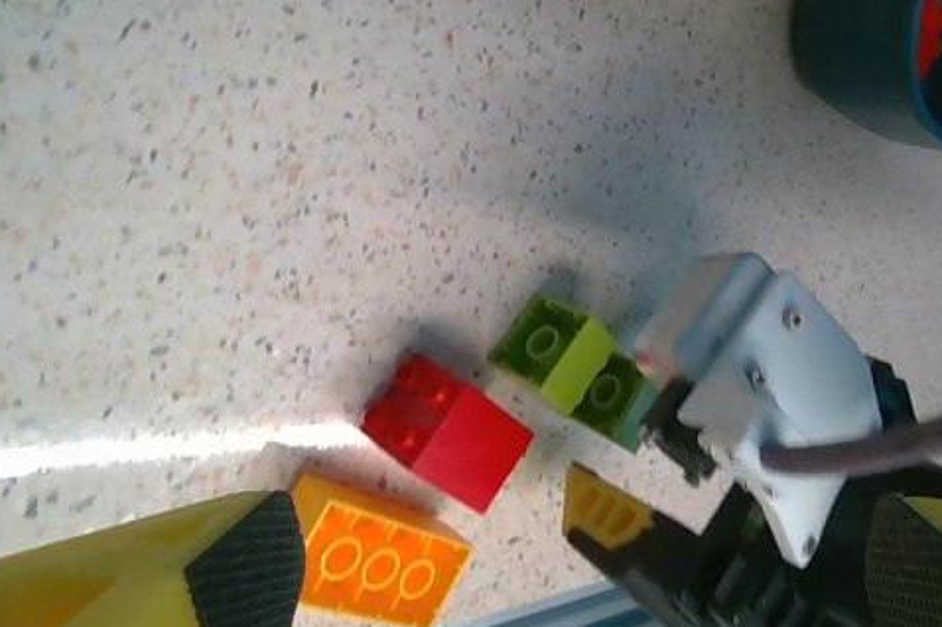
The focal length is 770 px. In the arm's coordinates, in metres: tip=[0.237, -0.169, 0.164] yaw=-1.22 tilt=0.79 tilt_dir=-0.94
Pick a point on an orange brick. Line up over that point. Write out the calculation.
Orange brick: at (383, 557)
Going straight down, the gripper lands at: (182, 268)
Error right in the image ~ 0.039 m
Error up in the image ~ -0.098 m
Image right, in the arm's axes = (cos(yaw), sin(yaw)) = (cos(-1.22), sin(-1.22)) = (0.344, -0.939)
Image up, in the arm's axes = (-sin(yaw), cos(yaw)) = (0.939, 0.344)
Move = error right * image right + error up * image up = 0.039 * (0.344, -0.939) + (-0.098) * (0.939, 0.344) = (-0.079, -0.070) m
Goal = tip + move = (0.237, -0.169) + (-0.079, -0.070) = (0.158, -0.239) m
Length of the move = sqrt((-0.079)**2 + (-0.070)**2) = 0.106 m
Lined up already (within 0.02 m)? 0.106 >= 0.02, so no
